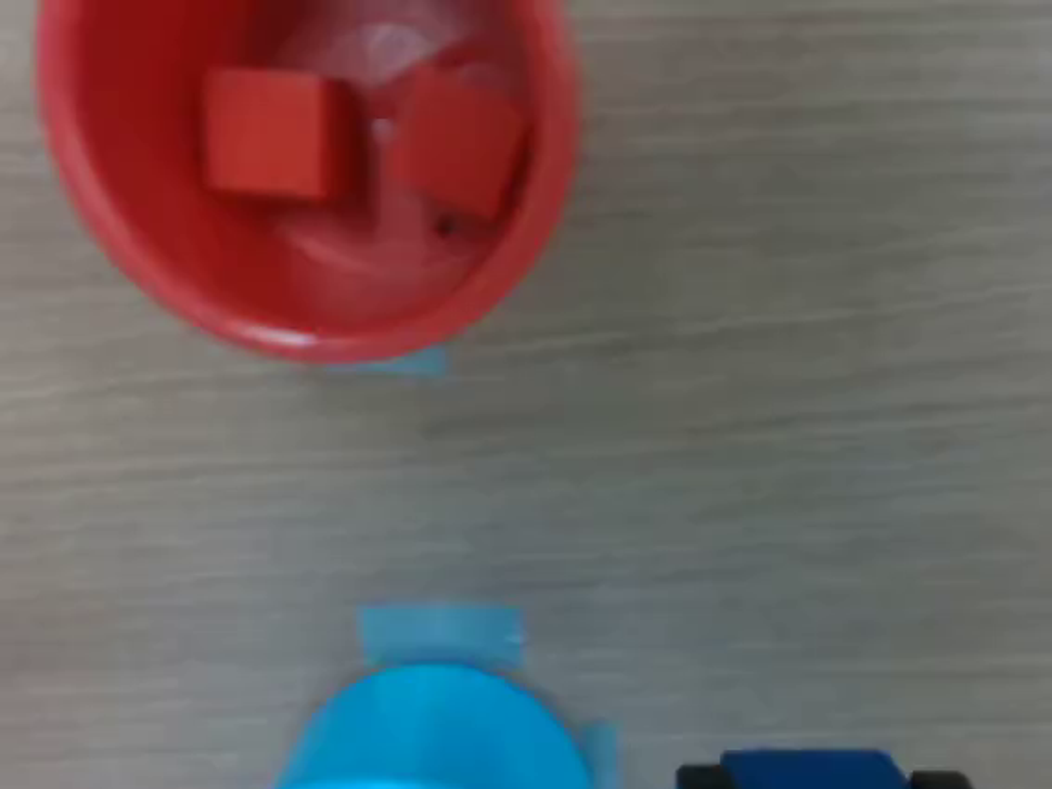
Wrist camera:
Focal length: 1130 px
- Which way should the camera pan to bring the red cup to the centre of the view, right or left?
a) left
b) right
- a
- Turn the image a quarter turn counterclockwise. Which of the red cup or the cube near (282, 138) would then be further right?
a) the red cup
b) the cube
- a
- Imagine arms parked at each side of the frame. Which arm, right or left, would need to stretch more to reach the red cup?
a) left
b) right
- b
